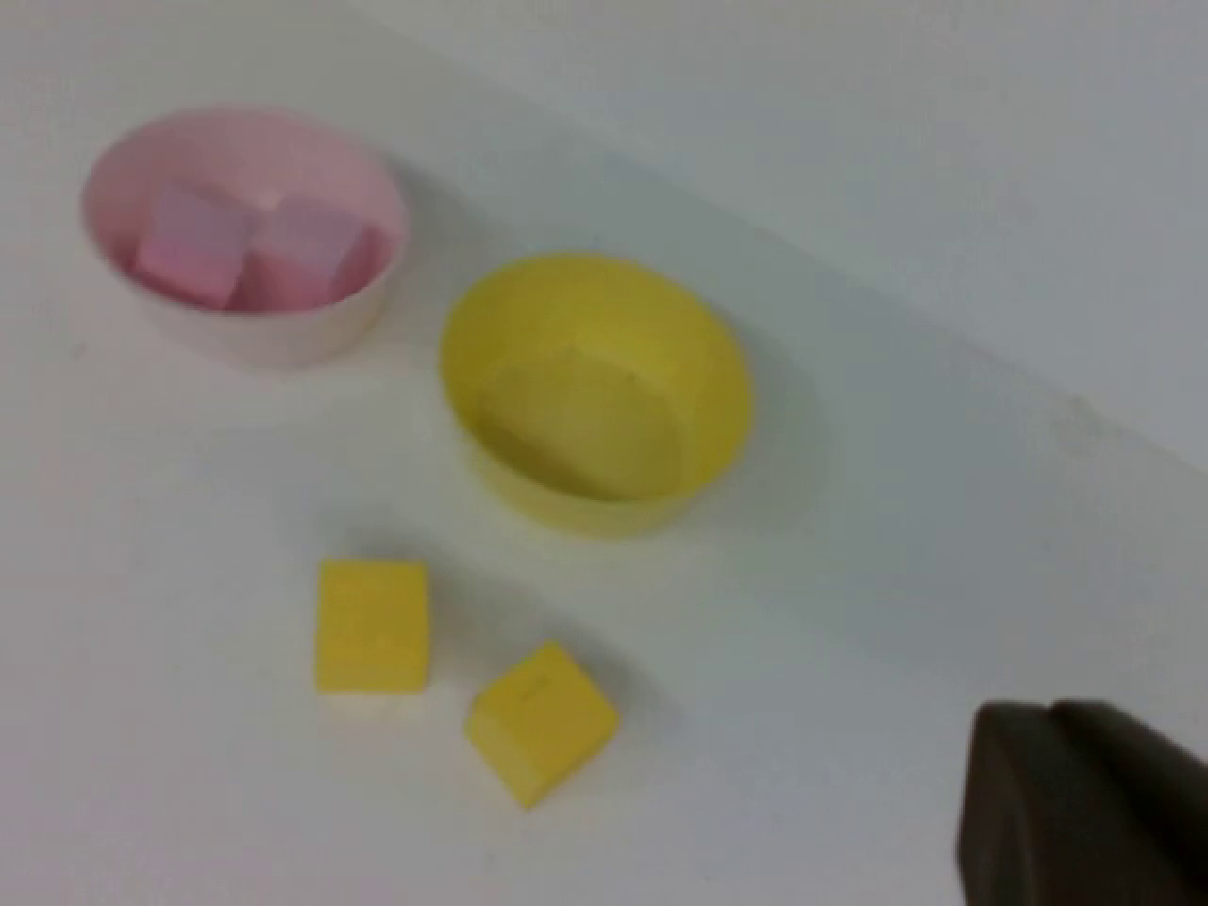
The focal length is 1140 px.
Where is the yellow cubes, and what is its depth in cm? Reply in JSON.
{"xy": [372, 625], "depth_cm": 39.2}
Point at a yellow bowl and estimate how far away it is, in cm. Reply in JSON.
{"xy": [595, 391], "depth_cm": 51.3}
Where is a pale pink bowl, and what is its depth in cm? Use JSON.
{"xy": [242, 234], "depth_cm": 49.8}
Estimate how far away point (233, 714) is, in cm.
40.3
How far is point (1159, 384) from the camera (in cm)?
53.9
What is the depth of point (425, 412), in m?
0.49
